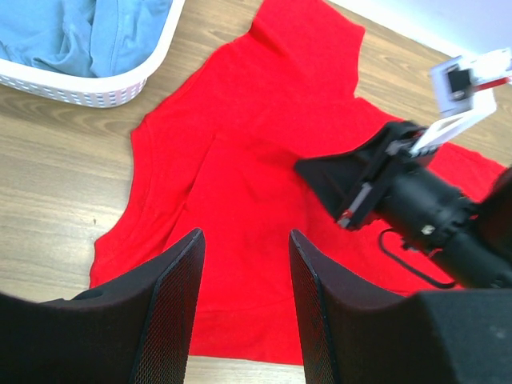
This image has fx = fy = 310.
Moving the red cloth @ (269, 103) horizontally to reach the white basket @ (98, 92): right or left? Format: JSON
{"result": "left"}
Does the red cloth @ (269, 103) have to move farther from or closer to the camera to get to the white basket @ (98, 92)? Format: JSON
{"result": "closer"}
